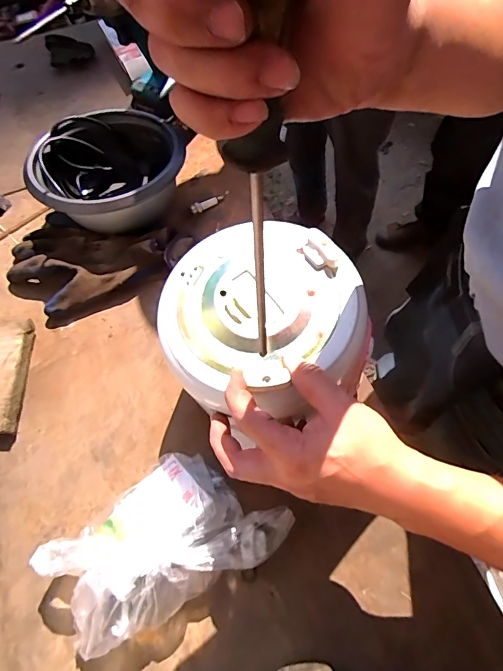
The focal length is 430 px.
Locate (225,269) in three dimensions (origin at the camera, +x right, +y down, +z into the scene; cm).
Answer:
(-2.1, -6.0, 37.8)

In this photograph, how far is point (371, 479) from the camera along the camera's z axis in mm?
283

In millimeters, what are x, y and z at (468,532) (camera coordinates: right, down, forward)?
(141, 126, 273)

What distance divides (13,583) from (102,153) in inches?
20.56

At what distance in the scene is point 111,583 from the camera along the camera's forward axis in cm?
37.8

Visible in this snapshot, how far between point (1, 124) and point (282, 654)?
865 millimetres

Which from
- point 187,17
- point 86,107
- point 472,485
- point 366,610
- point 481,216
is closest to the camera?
point 187,17

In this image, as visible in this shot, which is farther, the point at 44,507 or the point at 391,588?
the point at 44,507

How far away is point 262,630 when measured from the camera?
0.41 metres

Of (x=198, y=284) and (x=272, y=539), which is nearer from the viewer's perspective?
(x=198, y=284)

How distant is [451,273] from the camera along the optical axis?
439 mm

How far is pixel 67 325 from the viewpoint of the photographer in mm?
567

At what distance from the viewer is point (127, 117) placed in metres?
0.61

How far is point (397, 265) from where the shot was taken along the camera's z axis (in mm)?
1572

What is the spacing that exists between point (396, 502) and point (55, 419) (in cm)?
39.2

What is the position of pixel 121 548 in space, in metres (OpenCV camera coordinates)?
(-0.111, 0.185, 0.406)

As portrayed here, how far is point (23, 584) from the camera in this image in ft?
1.48

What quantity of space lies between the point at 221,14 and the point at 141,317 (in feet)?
1.51

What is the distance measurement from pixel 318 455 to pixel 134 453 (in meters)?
0.27

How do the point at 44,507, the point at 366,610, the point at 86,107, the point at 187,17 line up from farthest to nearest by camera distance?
the point at 86,107 > the point at 44,507 > the point at 366,610 > the point at 187,17

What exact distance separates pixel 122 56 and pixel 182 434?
0.66m

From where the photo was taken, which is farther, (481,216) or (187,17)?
(481,216)

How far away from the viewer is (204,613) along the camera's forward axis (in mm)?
423
